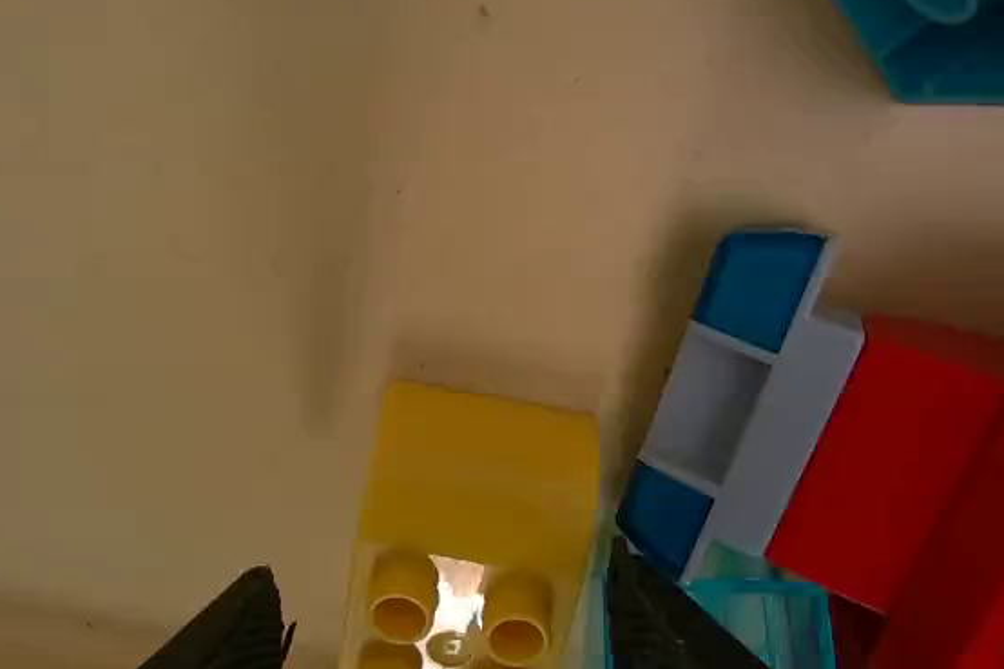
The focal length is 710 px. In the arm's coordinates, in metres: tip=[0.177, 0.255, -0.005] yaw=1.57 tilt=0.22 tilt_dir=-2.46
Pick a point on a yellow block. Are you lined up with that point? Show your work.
Yellow block: pixel (484, 474)
Going straight down, the gripper lands at: (448, 583)
Gap right in the picture ≈ 0.004 m
Gap up in the picture ≈ 0.014 m
Picture right, in the arm's axes = (cos(yaw), sin(yaw)) = (cos(1.57), sin(1.57)) = (0.001, 1.000)
Picture up, in the arm's axes = (-sin(yaw), cos(yaw)) = (-1.000, 0.001)
Move = gap right × picture right + gap up × picture up = 0.004 × (0.001, 1.000) + 0.014 × (-1.000, 0.001) = (-0.014, 0.004) m
Goal = tip + move = (0.177, 0.255) + (-0.014, 0.004) = (0.163, 0.259) m
Distance to move = √((-0.014)² + 0.004²) = 0.015 m
Lined up (within 0.02 m)? 0.015 < 0.02, so yes
